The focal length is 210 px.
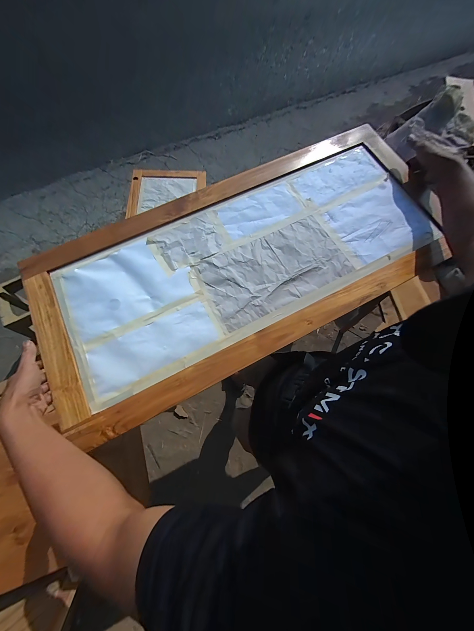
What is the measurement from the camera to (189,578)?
165mm

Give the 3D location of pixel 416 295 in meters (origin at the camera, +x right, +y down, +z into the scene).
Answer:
(0.647, -0.071, 0.765)

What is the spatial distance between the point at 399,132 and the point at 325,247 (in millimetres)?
1463

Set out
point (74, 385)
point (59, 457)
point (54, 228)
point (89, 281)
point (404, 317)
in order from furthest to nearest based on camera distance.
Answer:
1. point (54, 228)
2. point (404, 317)
3. point (89, 281)
4. point (74, 385)
5. point (59, 457)

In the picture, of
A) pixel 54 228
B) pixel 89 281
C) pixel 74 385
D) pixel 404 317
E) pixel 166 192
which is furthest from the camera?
pixel 54 228

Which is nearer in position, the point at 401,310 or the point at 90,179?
the point at 401,310

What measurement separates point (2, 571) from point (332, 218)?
1416 millimetres

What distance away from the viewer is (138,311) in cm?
48.3

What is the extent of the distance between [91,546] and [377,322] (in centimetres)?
179.6

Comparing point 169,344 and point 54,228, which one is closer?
point 169,344

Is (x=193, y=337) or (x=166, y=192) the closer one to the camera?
(x=193, y=337)

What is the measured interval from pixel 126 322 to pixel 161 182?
126.5 cm

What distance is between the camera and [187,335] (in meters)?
0.472

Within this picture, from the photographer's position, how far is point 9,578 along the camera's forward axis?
25.52 inches

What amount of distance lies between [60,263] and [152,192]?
1.031 m

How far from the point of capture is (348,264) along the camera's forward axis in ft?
1.700

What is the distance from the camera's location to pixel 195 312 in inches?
19.17

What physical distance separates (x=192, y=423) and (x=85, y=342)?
3.312ft

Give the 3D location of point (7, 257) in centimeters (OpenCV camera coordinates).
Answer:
(-161.1, -40.5, 149.3)

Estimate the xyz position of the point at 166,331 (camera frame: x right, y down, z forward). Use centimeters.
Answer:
(-15.8, 3.6, 47.3)

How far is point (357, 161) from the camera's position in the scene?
0.599 meters

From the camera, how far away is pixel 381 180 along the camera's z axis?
580 millimetres

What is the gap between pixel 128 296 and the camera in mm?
490
